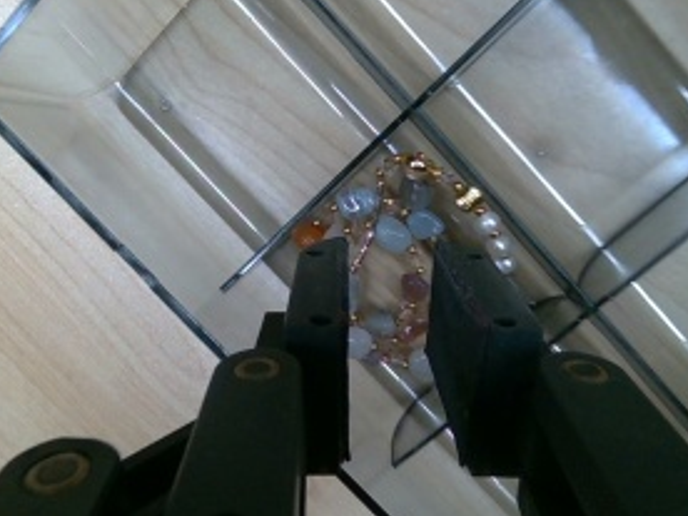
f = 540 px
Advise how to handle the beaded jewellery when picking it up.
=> Grip it gently and lift slowly
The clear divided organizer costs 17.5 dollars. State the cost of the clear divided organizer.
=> The clear divided organizer costs 17.5 dollars.
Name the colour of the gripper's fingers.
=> Black
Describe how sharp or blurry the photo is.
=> The photo is somewhat soft and blurry.
How far is pixel x=437, y=400 to the spot seen at x=105, y=105?
=> 12.2 centimeters
